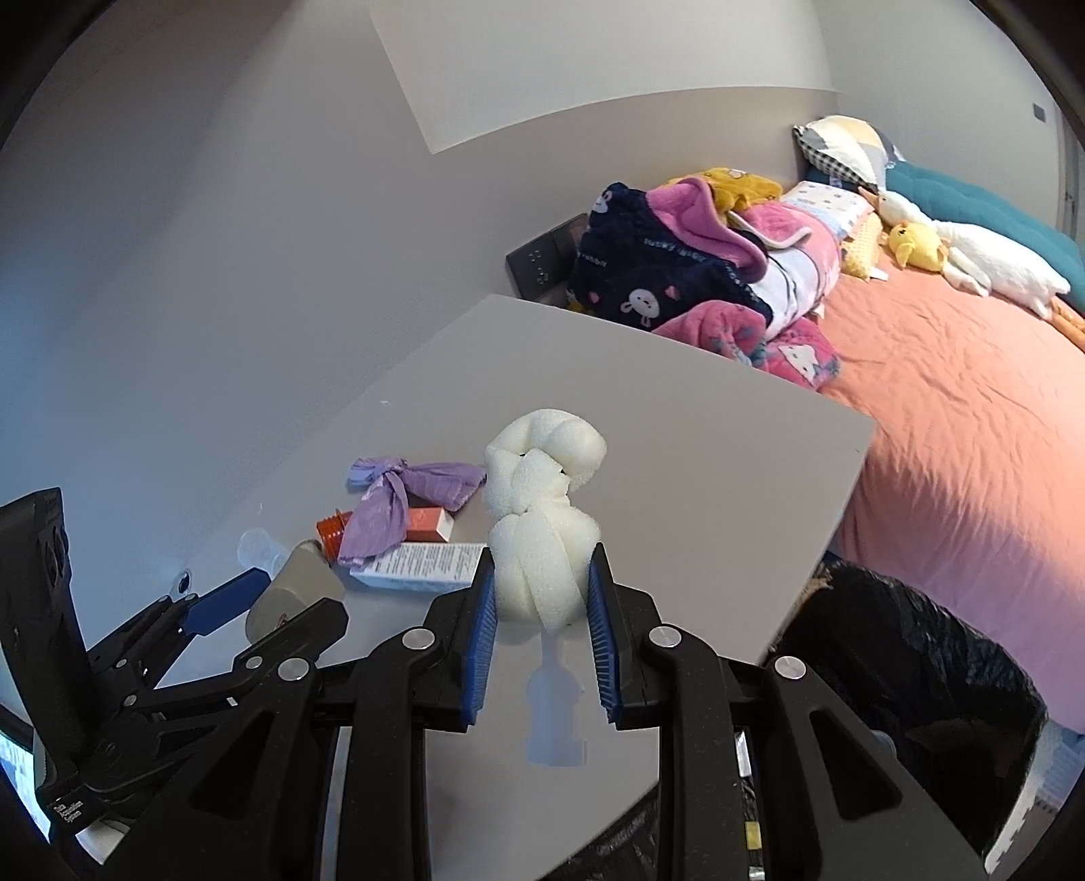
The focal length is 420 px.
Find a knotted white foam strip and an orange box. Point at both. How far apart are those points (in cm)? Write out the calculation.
Knotted white foam strip: pixel (548, 454), depth ≈ 13.2 cm
Orange box: pixel (427, 524), depth ≈ 28.7 cm
Gap across the image ≈ 9.8 cm
Depth gap = 28.7 − 13.2 = 15.5 cm
Distance = √(gap across the image² + depth gap²) = √(9.8² + 15.5²) = 18.3 cm
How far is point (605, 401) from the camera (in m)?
0.347
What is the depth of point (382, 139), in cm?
35.5
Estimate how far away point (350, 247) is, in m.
0.403
